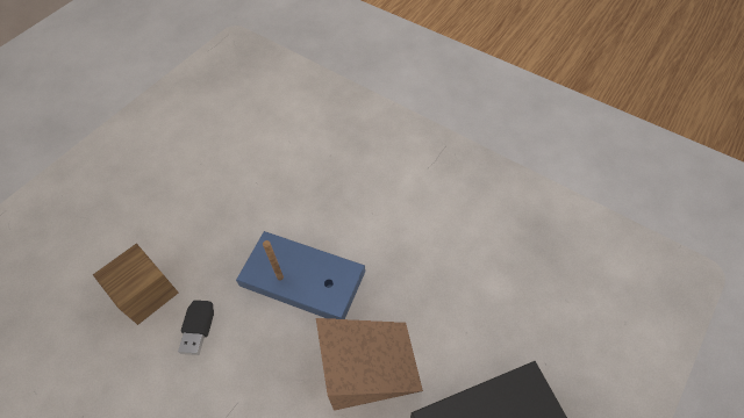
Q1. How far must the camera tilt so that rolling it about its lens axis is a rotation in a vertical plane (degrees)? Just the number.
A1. 58

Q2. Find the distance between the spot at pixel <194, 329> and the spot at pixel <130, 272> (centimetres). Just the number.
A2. 5

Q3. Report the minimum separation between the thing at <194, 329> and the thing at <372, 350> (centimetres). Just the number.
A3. 7

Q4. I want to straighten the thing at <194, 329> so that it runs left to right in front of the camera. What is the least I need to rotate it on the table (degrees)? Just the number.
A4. 85

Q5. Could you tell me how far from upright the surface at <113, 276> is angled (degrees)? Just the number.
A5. 90

